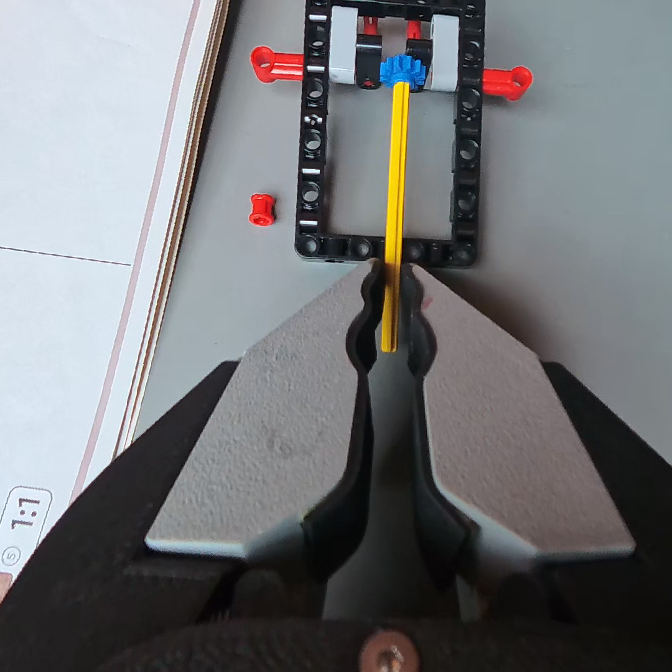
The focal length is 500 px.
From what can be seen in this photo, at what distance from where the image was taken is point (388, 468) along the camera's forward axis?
0.479 feet

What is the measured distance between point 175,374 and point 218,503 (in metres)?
0.087

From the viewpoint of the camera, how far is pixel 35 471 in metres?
0.148

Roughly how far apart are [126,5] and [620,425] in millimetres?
193

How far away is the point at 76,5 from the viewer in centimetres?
17.4

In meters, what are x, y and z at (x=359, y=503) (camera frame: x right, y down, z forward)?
(0.004, 0.026, 0.079)

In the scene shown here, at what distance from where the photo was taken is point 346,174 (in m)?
0.167

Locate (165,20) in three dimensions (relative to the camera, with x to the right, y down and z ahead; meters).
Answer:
(-0.054, -0.104, 0.167)

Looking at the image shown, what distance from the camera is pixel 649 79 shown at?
172 millimetres

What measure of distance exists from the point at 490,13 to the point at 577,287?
112mm

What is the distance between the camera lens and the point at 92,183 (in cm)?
16.4

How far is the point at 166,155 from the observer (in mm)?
162

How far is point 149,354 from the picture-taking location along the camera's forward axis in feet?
0.509

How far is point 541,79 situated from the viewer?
0.173m

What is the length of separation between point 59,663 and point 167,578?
0.48 inches

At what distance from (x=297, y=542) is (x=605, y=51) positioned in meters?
0.203

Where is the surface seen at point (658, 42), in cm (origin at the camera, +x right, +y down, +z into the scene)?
(12.5, -11.4, 17.5)
